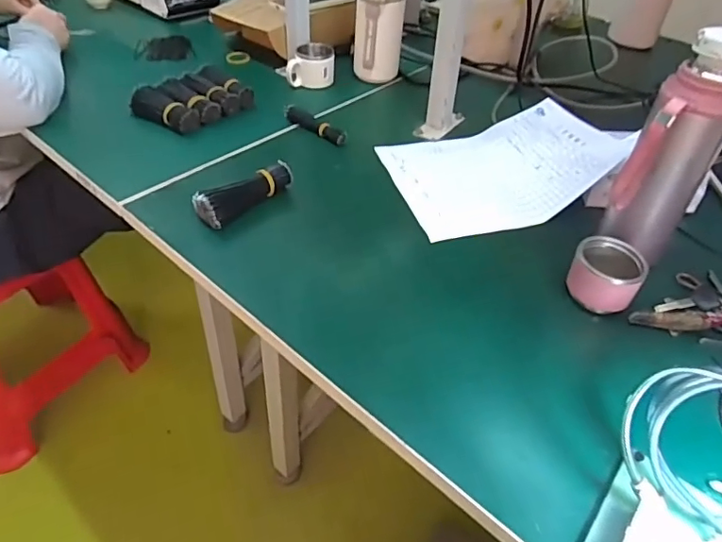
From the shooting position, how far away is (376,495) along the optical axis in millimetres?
1105

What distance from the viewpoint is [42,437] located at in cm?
124.3

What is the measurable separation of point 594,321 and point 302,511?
32.78 inches

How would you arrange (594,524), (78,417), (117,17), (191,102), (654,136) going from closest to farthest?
(594,524) → (654,136) → (191,102) → (117,17) → (78,417)

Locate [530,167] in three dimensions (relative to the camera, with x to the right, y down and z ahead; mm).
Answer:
(237, -147, 712)

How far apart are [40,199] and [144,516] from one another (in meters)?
0.687

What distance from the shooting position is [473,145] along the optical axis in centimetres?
77.3

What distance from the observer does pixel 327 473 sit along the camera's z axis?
1163 mm

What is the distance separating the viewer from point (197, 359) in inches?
52.89

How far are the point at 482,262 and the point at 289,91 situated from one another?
0.461m

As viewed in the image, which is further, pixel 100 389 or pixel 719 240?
pixel 100 389

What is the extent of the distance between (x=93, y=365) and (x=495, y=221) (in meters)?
1.023

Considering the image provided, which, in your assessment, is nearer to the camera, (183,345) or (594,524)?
(594,524)

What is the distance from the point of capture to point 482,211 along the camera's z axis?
656 mm

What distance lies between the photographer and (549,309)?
1.917ft

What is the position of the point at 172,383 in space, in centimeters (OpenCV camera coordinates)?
(-45.5, 26.2, 132.3)

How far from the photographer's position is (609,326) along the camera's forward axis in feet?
1.825

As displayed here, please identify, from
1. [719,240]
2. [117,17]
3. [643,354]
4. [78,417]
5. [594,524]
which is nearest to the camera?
[594,524]

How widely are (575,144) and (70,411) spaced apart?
1222 mm

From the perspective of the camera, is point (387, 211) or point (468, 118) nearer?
point (387, 211)

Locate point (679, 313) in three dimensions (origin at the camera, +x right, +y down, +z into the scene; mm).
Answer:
(325, 40, 538)

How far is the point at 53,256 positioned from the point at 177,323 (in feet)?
1.439

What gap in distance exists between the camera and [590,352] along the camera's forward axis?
56.1 centimetres
